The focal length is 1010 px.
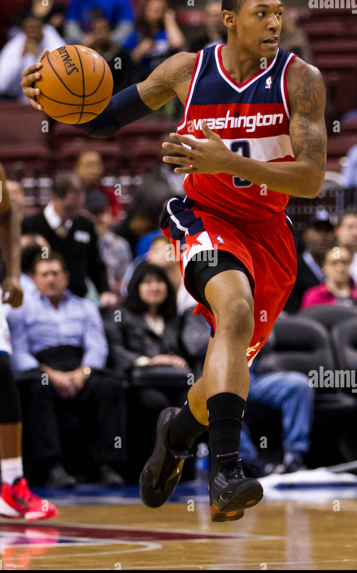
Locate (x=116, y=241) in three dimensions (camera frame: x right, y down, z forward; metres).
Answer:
(-0.56, -0.41, 9.22)

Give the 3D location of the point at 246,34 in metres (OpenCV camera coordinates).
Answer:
(0.27, -1.02, 4.08)

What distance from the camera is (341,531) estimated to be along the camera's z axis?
5101 millimetres

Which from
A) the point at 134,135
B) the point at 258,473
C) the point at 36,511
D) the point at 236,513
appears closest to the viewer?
the point at 236,513

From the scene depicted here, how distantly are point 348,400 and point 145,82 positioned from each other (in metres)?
4.17

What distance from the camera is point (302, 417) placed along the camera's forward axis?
7.45 meters

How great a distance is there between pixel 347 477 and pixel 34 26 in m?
6.88

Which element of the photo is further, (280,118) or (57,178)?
(57,178)

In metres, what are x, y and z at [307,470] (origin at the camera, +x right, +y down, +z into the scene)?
(0.96, 1.37, 7.53)

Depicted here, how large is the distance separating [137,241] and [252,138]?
5526 millimetres

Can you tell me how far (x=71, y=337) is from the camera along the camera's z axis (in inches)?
306

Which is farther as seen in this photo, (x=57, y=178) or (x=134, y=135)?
(x=134, y=135)

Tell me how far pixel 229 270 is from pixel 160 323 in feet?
13.7

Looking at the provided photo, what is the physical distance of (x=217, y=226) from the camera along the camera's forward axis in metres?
4.09

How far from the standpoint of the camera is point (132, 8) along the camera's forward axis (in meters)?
13.7

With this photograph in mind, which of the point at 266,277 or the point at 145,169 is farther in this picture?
the point at 145,169

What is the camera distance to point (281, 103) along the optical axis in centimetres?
406

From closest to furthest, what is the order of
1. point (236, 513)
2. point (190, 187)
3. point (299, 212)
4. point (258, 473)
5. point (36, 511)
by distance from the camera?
point (236, 513) < point (190, 187) < point (36, 511) < point (258, 473) < point (299, 212)

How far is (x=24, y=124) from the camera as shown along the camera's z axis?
39.2 ft

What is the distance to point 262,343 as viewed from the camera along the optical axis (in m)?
4.40

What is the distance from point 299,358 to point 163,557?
4082 mm

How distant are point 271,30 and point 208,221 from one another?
80 cm

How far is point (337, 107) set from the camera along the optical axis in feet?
41.6
